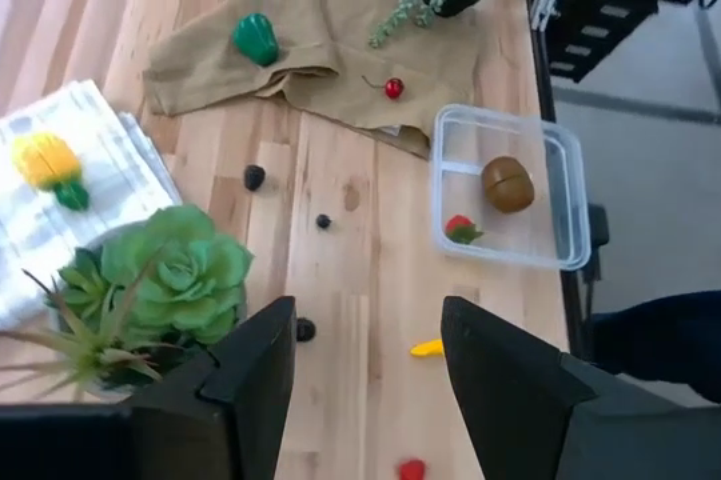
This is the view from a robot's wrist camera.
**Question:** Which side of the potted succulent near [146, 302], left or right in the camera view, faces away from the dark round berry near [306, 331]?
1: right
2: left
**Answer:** 2

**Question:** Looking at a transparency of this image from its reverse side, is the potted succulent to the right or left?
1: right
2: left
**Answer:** 1

